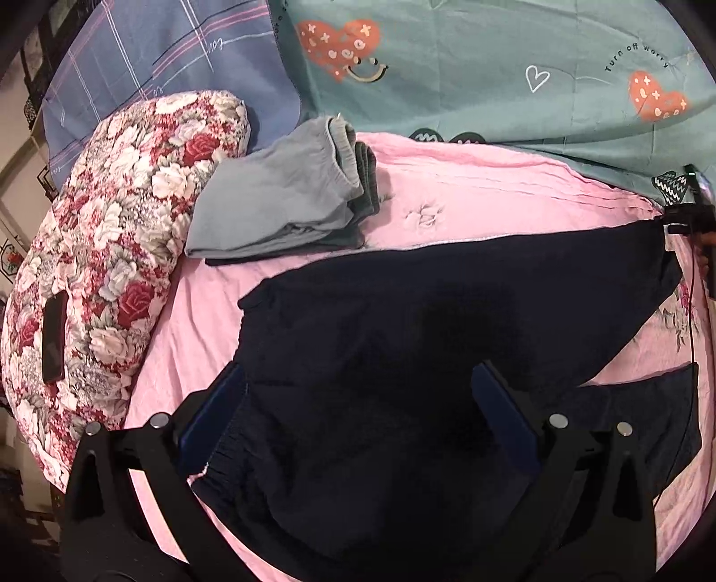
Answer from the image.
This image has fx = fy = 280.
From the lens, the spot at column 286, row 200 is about 0.303 metres away.
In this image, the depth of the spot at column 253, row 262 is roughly 0.385 metres.
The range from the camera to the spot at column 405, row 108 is 0.425 metres.
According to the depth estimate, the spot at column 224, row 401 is 0.087 metres from the camera.
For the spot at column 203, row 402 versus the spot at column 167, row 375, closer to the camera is the spot at column 203, row 402.
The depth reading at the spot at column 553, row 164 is 0.351 metres.
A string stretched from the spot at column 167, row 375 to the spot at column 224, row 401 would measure 0.321 metres.
